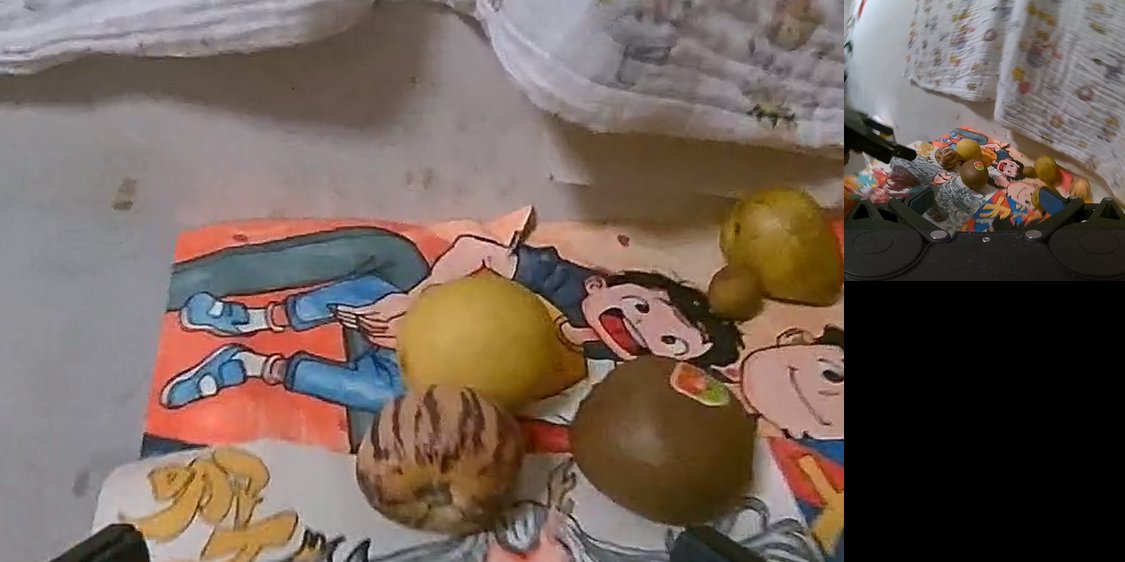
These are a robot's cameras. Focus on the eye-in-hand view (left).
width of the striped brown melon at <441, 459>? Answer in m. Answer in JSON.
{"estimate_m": 0.051}
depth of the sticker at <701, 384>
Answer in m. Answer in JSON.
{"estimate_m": 0.261}
